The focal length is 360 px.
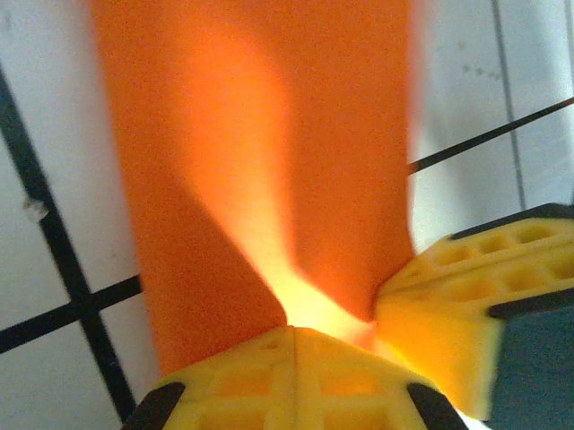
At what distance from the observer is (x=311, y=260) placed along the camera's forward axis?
10.3 cm

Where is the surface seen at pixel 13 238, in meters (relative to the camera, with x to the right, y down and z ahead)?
(-0.050, 0.004, 0.064)

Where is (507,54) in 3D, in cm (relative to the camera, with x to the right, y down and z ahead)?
(11.1, -8.1, 17.5)

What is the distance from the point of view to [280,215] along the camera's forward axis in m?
0.096

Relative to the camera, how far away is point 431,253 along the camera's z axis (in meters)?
0.122

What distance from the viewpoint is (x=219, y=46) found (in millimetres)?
85

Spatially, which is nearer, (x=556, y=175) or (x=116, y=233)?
(x=116, y=233)

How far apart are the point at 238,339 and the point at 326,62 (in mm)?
83

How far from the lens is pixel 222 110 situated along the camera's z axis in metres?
0.086

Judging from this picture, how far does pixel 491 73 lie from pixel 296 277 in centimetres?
14.4

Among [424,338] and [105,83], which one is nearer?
[105,83]

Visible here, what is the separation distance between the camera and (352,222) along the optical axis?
0.112 m

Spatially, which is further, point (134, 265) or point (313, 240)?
point (313, 240)

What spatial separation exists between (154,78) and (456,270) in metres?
0.098

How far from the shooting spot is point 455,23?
0.147 m

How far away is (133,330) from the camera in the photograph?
0.076 meters

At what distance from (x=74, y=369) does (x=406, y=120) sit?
0.124m

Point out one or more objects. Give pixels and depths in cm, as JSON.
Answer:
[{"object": "paper", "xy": [269, 134], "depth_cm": 9.4}]
